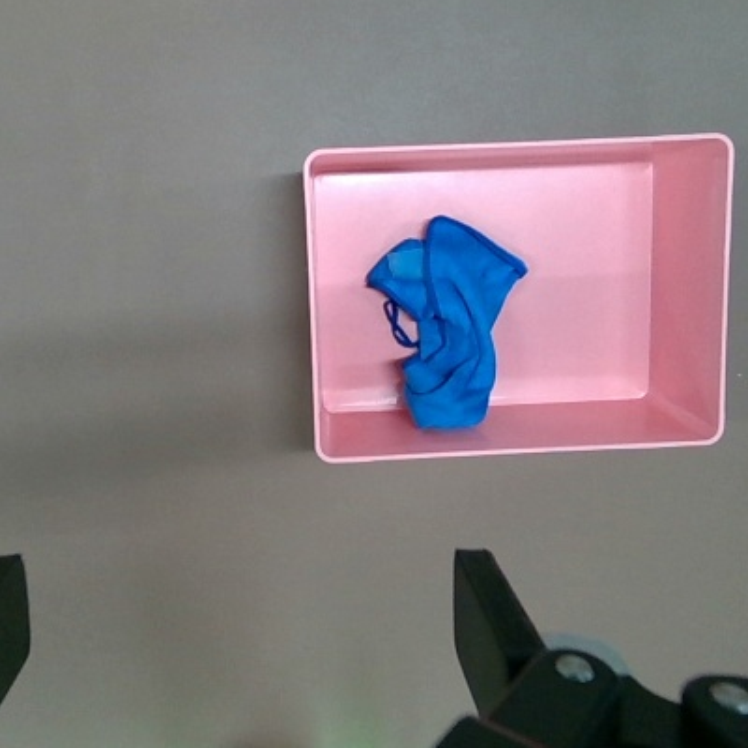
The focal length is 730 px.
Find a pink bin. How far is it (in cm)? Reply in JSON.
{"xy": [610, 331], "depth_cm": 65.0}
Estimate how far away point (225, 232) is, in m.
0.641
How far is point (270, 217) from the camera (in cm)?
63.9
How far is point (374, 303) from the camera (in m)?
0.649
